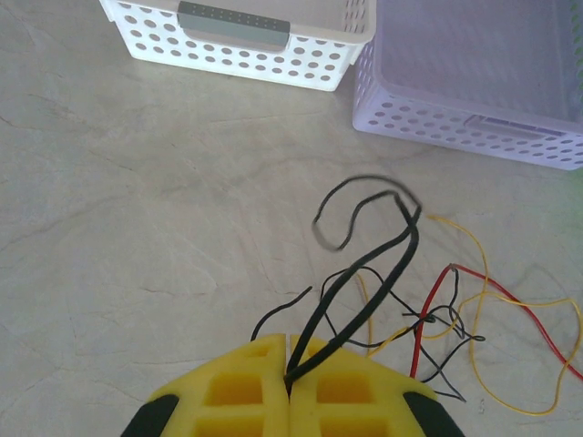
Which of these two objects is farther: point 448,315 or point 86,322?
point 448,315

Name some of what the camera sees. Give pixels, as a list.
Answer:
- thin black wire (414, 228)

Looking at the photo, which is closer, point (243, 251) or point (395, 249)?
point (243, 251)

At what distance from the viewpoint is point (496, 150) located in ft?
1.095

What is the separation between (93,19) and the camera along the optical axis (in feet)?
1.075

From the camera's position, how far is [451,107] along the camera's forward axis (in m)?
0.262

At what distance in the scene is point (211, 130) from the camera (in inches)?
12.46

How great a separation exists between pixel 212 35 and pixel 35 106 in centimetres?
16.5

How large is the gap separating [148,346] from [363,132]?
26.0 centimetres

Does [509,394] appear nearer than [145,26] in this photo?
No

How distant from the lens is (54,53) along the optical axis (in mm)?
314

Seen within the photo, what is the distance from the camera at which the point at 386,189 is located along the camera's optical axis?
32.6 cm

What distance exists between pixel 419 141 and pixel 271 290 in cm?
19.6

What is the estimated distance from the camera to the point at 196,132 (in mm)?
314

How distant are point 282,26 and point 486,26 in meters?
0.275

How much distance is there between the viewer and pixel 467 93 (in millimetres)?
366

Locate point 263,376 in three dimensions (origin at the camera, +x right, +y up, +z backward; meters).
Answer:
(-0.004, -0.031, -0.070)

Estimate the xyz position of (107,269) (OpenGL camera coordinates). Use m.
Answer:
(-0.138, -0.039, -0.274)
